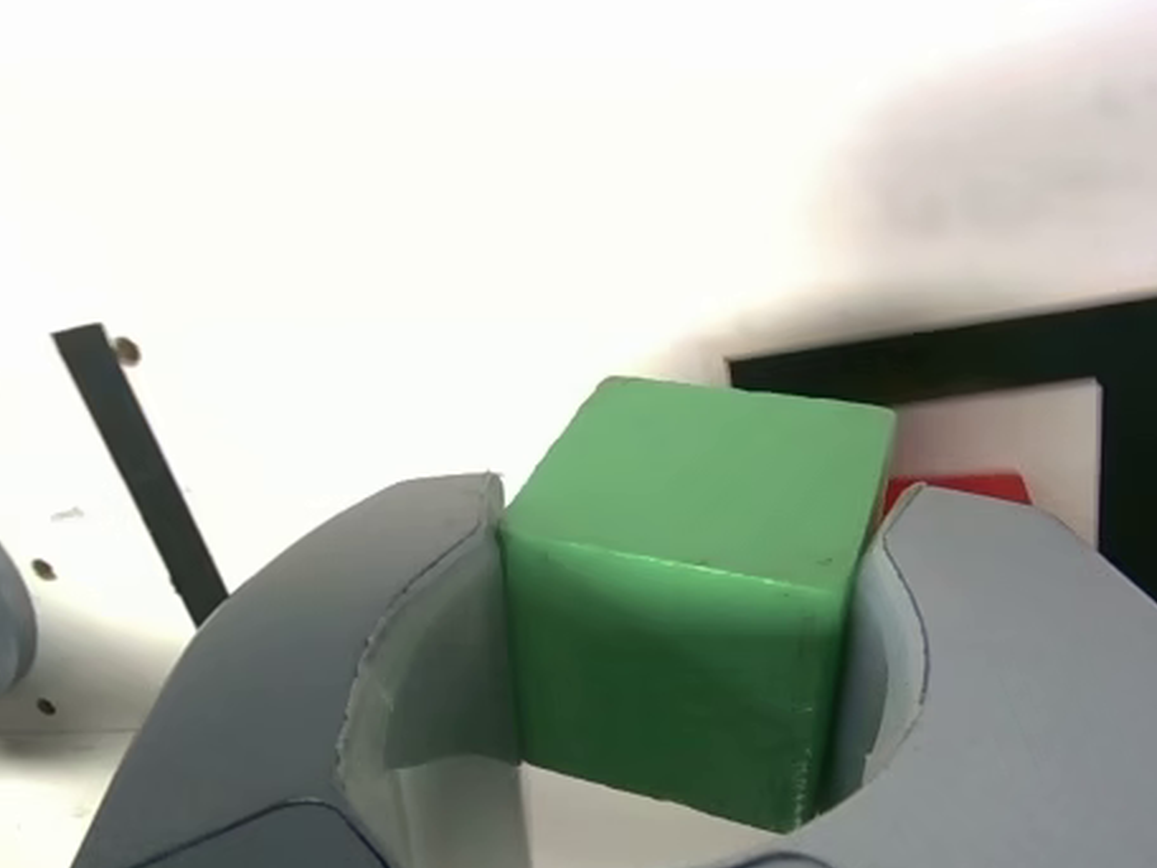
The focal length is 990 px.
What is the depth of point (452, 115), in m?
0.227
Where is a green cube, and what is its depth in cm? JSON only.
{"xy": [686, 536], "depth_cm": 10.6}
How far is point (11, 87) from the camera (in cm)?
25.4
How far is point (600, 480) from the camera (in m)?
0.116
